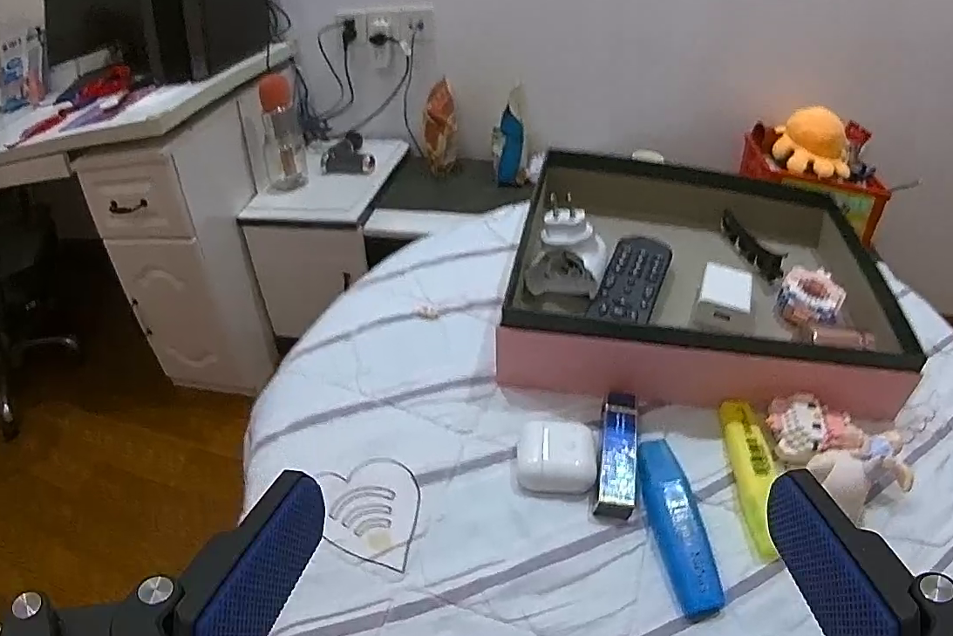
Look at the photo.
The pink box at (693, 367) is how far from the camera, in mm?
305 mm.
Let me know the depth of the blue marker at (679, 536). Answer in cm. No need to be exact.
24 cm.
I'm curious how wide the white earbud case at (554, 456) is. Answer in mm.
43 mm.
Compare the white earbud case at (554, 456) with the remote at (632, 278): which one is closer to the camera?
The white earbud case.
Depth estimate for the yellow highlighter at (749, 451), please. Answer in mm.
285 mm.
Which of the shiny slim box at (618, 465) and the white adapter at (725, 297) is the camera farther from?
The white adapter.
